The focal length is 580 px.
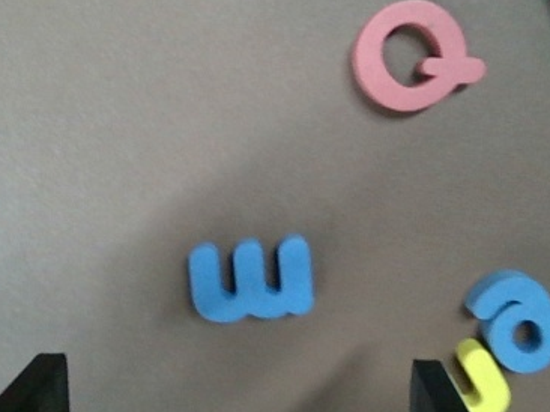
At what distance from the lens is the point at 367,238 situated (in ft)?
0.615

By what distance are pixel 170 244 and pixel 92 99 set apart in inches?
1.99

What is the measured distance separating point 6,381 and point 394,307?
0.128 meters

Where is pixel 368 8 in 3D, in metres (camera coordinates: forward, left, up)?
(0.174, -0.029, 0.060)

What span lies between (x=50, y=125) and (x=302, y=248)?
8.6 cm

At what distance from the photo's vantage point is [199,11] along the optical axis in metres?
0.172

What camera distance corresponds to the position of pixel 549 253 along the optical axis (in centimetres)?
19.1

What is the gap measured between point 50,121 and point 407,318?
0.129 metres

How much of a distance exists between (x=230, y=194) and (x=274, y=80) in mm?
38

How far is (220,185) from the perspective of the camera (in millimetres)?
182

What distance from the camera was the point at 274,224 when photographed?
0.608 feet

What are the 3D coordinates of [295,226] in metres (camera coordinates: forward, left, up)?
(0.186, -0.006, -0.006)

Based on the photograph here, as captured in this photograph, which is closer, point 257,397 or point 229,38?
point 229,38

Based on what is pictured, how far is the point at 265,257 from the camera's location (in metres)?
0.187

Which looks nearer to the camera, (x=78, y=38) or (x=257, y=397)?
(x=78, y=38)

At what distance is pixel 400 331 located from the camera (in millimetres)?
194

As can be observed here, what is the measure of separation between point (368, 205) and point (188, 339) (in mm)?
72

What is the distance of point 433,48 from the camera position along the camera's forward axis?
0.580 feet

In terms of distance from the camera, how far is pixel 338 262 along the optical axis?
0.189m

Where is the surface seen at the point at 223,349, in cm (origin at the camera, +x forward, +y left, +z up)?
(19.3, 1.7, -4.6)
